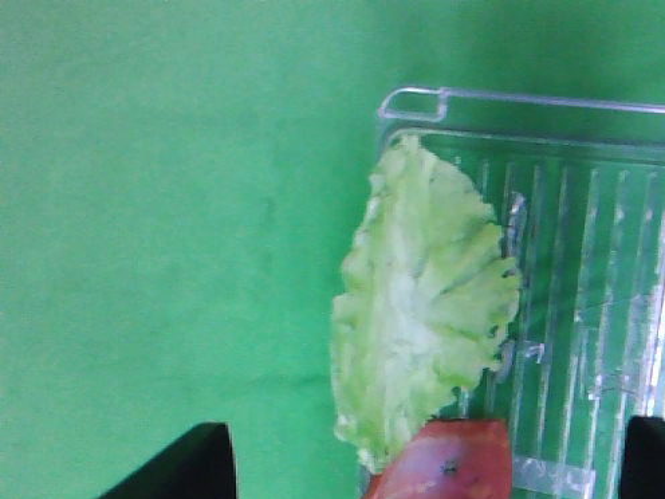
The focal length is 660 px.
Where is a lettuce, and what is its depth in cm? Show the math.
Location: (427, 305)
Edges: (371, 470), (465, 176)
Size in the image = √((465 − 371)² + (470 − 176)²) = 309 px
True size ≈ 11.6 cm
Depth = focal length × true size ÷ size in the image = 660 × 11.6 ÷ 309 = 24.8 cm
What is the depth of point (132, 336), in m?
0.270
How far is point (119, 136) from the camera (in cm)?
25.3
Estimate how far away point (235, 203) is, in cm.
25.9
